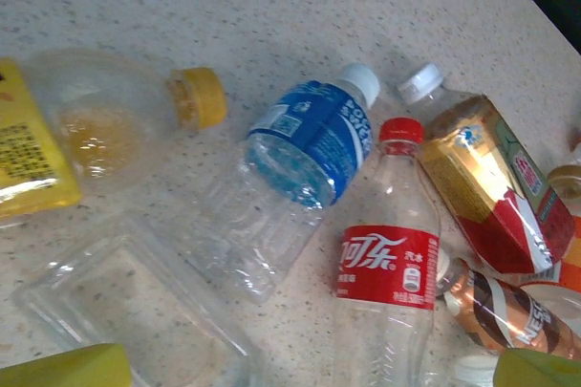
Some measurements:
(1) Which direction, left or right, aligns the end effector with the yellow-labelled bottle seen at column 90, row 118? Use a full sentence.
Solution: With the gripper as reference, the yellow-labelled bottle seen at column 90, row 118 sits to the left.
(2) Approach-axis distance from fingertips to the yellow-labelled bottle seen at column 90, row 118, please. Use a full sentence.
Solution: The approach-axis offset between the TCP and the yellow-labelled bottle seen at column 90, row 118 is 8.2cm.
